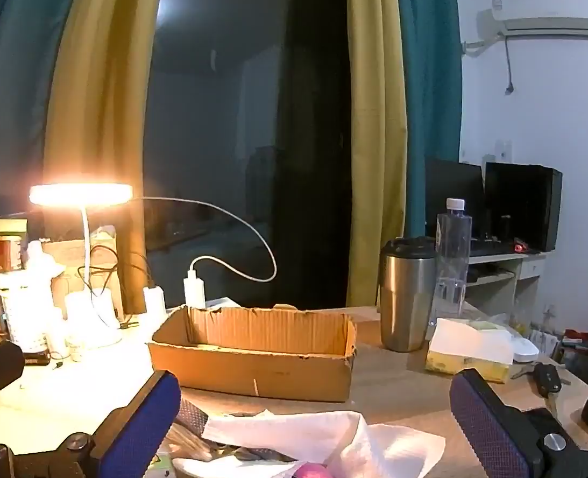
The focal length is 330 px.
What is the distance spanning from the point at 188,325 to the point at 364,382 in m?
0.281

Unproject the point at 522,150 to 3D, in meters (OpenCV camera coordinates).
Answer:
(1.385, -0.586, 1.637)

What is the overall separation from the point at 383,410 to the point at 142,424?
13.06 inches

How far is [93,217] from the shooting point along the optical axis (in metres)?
0.613

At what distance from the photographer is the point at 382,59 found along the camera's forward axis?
3.169ft

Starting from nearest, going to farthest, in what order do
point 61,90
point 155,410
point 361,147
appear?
point 155,410
point 61,90
point 361,147

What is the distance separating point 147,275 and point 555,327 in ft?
7.078

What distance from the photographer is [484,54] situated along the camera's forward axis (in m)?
1.746

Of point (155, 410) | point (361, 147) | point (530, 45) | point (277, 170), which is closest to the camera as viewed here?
point (155, 410)

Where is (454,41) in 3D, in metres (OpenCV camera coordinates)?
(0.810, -1.069, 1.372)

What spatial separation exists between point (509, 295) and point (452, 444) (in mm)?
1414

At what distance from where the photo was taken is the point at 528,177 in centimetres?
142.2

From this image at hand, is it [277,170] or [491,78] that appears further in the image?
[491,78]

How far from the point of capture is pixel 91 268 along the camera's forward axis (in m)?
0.536

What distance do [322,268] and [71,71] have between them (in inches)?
41.12

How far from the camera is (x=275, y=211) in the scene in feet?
3.860

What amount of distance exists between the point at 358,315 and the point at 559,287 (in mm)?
1704

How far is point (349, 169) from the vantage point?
108.2 cm

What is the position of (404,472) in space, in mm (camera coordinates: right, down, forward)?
(90, 190, 211)

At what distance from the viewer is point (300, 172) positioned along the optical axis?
1.207m

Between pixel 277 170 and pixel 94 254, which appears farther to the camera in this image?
pixel 277 170

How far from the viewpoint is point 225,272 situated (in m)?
1.078
